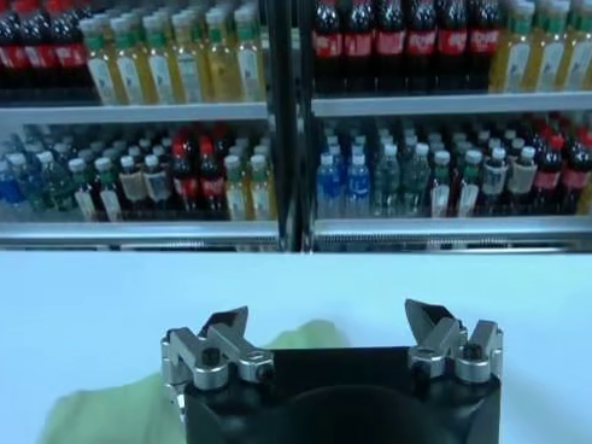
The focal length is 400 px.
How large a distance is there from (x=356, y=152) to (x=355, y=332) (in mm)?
866

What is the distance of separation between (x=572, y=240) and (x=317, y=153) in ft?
2.39

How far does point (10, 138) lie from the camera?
130.1cm

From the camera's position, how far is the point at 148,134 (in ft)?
4.09

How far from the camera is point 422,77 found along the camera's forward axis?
0.93 m

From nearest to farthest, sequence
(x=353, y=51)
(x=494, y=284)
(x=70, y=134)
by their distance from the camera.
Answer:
1. (x=494, y=284)
2. (x=353, y=51)
3. (x=70, y=134)

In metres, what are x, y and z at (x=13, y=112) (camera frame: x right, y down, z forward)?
(-0.692, -0.267, 1.020)

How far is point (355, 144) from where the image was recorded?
111.4 centimetres

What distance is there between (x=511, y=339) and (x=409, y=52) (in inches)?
32.31

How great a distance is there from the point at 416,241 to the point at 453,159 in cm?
24.0

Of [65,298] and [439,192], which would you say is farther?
[439,192]

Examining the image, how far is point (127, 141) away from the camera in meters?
1.23

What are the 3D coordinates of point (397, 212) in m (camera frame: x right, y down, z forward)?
(0.276, -0.024, 1.072)

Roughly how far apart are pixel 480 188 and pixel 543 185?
153 mm

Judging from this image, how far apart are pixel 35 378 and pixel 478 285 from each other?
29.0 centimetres

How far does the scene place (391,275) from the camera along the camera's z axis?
0.967 ft

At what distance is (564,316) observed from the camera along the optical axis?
249 mm

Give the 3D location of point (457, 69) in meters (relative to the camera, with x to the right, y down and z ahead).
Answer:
(0.380, -0.357, 0.918)

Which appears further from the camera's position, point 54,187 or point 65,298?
point 54,187

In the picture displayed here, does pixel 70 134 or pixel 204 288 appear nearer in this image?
pixel 204 288

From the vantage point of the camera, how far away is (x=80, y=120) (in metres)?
1.02

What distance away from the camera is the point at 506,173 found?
101.3 centimetres

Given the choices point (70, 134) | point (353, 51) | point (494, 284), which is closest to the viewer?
point (494, 284)
